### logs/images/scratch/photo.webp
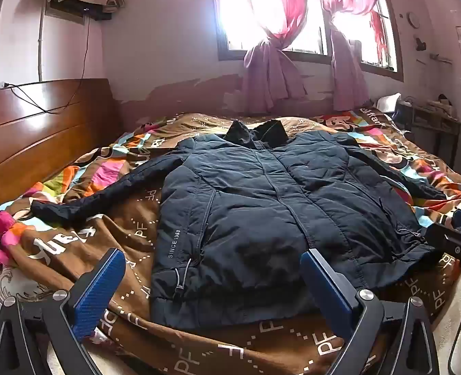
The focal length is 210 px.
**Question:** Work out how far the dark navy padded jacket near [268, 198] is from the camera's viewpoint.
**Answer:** 379 mm

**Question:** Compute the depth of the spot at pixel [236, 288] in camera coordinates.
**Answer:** 219 mm

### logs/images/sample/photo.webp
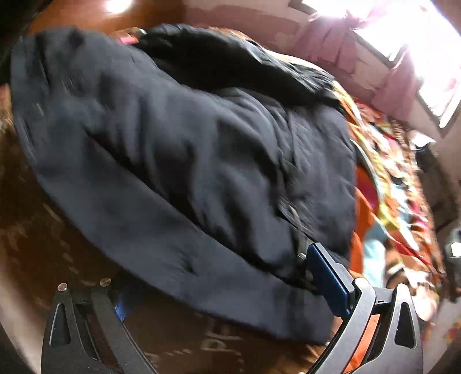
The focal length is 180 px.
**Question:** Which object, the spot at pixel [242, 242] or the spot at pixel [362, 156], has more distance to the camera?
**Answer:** The spot at pixel [362, 156]

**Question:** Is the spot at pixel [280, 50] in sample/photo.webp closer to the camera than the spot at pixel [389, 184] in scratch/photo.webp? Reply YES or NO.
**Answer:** NO

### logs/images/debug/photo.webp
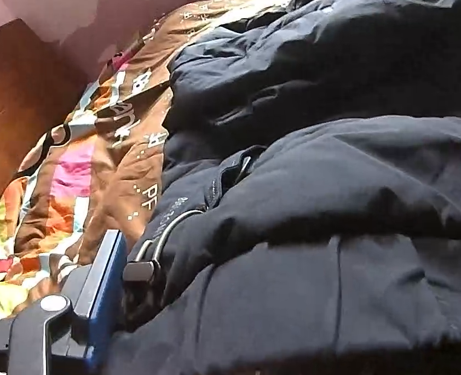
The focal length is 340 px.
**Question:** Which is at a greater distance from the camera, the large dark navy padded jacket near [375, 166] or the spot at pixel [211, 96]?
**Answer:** The spot at pixel [211, 96]

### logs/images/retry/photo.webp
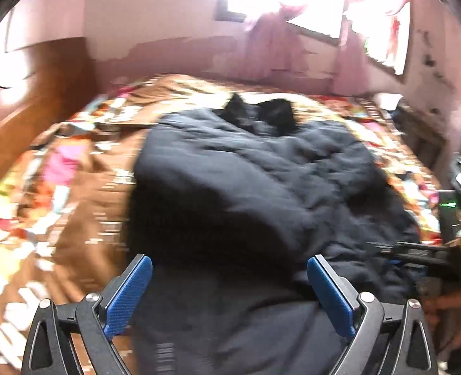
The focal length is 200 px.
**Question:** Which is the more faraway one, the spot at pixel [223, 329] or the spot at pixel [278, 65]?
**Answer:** The spot at pixel [278, 65]

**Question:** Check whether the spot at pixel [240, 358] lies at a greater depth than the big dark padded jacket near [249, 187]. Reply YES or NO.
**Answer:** NO

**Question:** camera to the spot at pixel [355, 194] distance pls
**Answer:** 294 mm

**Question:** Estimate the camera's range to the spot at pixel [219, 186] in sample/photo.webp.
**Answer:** 110 mm

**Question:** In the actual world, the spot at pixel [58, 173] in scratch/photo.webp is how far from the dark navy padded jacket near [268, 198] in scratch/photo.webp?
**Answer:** 963 mm

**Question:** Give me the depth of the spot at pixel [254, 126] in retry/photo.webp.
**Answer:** 489 mm

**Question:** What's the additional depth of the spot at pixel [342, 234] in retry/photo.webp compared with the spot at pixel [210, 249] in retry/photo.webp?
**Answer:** 43 mm

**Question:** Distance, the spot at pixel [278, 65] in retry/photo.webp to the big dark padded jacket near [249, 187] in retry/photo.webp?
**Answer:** 1186 mm

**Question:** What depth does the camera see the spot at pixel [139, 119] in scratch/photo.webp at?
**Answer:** 1483 mm

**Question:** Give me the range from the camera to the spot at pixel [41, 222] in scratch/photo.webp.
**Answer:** 329 mm

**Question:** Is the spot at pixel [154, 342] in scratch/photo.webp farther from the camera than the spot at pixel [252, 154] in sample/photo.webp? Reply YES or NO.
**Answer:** YES

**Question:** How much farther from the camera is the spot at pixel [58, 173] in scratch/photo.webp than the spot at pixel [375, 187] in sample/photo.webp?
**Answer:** 539 mm

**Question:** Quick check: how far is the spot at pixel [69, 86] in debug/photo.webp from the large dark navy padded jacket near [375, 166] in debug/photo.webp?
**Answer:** 1489 mm

